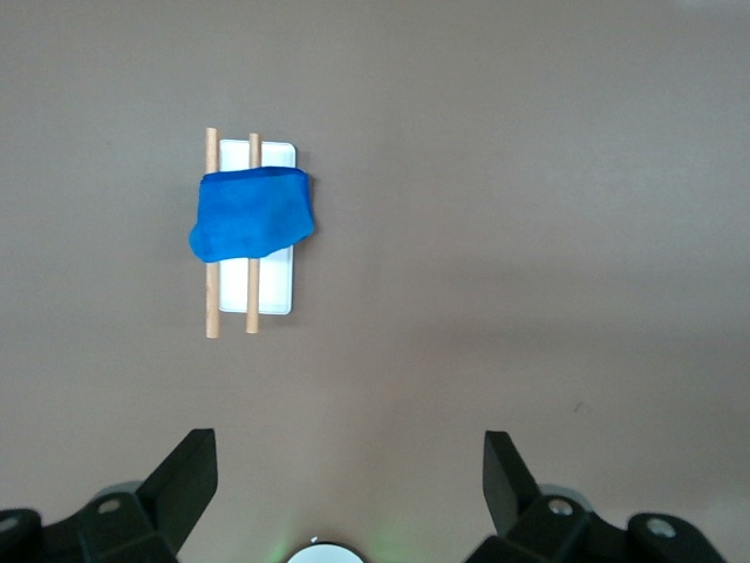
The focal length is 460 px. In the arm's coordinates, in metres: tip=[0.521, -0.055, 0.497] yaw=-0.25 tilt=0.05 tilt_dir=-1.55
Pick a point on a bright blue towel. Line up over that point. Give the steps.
Bright blue towel: at (252, 214)
Where the gripper would land: (367, 283)
Offset right in the image ≈ -0.130 m
Offset up in the image ≈ 0.099 m
Image right, in the arm's axes = (cos(yaw), sin(yaw)) = (cos(-0.25), sin(-0.25)) = (0.969, -0.247)
Image up, in the arm's axes = (-sin(yaw), cos(yaw)) = (0.247, 0.969)
Move = offset right × image right + offset up × image up = -0.130 × (0.969, -0.247) + 0.099 × (0.247, 0.969) = (-0.102, 0.128) m
Goal = tip + move = (0.521, -0.055) + (-0.102, 0.128) = (0.419, 0.073) m
Distance to move = √((-0.102)² + 0.128²) = 0.164 m
Lined up before the move (within 0.02 m)? 0.164 ≥ 0.02, so no
